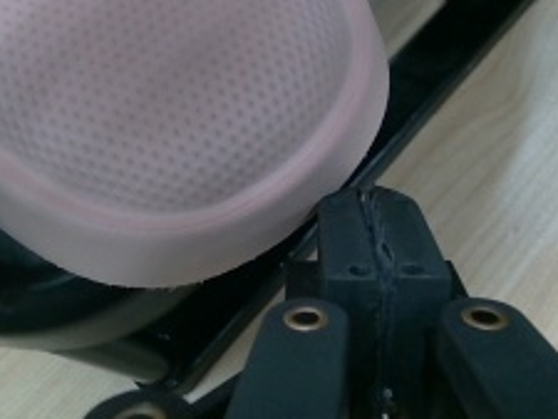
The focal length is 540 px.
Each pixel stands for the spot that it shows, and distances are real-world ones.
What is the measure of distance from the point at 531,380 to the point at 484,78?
0.679 ft

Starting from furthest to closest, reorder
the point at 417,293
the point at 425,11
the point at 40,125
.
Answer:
the point at 425,11 → the point at 40,125 → the point at 417,293

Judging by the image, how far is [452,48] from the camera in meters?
0.236

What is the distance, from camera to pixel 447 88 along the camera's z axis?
9.12 inches

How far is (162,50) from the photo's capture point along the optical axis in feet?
0.391

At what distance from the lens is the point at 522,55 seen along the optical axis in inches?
9.43

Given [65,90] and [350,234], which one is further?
[65,90]

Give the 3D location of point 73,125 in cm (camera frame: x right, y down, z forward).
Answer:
(-4.4, -1.8, 11.6)

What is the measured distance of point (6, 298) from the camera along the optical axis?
0.399 ft

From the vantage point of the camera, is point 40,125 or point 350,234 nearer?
point 350,234

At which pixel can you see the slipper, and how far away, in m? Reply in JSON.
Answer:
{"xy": [90, 90], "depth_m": 0.118}

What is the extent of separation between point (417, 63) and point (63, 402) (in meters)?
0.207

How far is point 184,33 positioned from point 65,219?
49mm

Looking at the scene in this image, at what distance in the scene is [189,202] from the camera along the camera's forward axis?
108mm

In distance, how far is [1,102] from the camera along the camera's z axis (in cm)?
11.4

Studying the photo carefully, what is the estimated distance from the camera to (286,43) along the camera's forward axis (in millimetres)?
114

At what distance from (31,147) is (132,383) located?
0.132 meters

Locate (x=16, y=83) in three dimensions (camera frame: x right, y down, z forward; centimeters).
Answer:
(-5.5, -2.6, 11.4)
